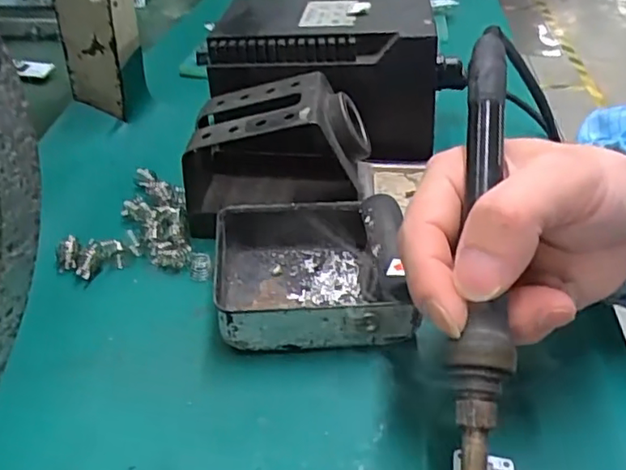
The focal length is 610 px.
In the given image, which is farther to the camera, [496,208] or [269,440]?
[269,440]

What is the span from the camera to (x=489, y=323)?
0.195m

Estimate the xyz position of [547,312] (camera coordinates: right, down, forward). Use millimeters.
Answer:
(80, 26, 207)

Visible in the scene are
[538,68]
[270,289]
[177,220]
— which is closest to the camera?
[270,289]

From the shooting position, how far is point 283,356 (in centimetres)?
27.0

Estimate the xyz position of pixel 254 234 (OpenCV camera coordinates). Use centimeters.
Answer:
(-3.1, 0.0, 32.3)

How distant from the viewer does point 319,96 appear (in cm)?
32.5

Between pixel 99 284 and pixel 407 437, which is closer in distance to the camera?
pixel 407 437

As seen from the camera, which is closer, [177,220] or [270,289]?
[270,289]

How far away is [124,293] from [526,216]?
0.200 meters

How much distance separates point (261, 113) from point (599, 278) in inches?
7.19

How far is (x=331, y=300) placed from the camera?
0.299 m

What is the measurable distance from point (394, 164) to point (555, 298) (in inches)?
7.49

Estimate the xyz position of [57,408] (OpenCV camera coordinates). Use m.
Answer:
(-0.104, 0.071, 0.249)

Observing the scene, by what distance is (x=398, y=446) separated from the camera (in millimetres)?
234

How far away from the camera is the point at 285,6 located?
0.462 metres

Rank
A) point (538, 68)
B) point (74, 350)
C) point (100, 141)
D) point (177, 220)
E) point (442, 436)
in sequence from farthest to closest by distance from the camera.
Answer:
1. point (538, 68)
2. point (100, 141)
3. point (177, 220)
4. point (74, 350)
5. point (442, 436)

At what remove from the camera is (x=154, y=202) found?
0.359 m

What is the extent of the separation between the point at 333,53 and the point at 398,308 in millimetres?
175

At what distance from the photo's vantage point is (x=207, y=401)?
251 mm

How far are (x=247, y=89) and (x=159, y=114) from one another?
0.125m

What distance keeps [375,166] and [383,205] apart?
0.270 ft

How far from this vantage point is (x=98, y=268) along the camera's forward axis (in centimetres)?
31.5
